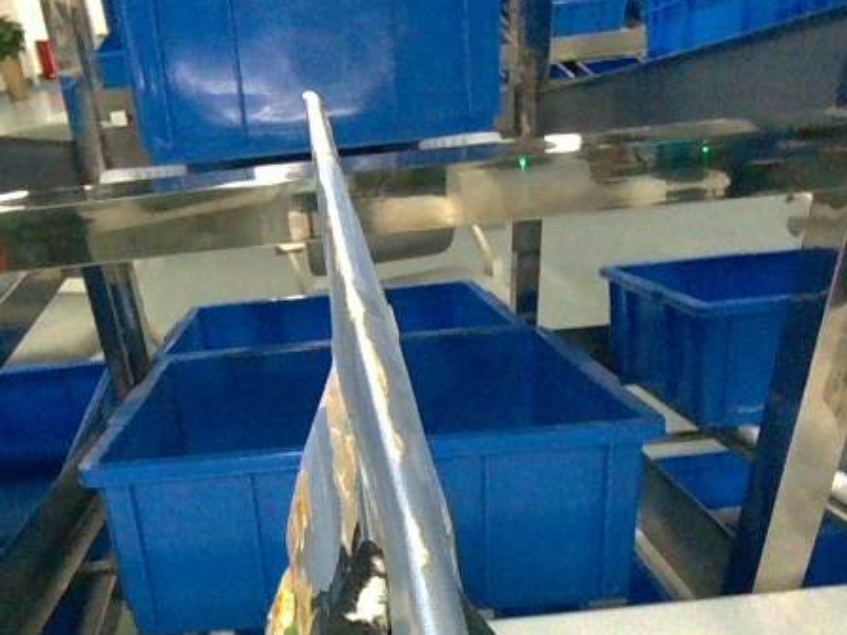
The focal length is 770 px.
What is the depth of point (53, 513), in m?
0.90
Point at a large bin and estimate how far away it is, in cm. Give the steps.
Pixel: (371, 17)
Endpoints: (129, 62), (497, 22)
Apparent size = √((497 - 129)² + (62 - 22)²) = 370 px
Real size ≈ 32.7 cm
Distance = focal length · real size / apparent size = 770 · 32.7 / 370 = 68.1 cm
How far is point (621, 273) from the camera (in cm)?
115.8
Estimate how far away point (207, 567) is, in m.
0.66
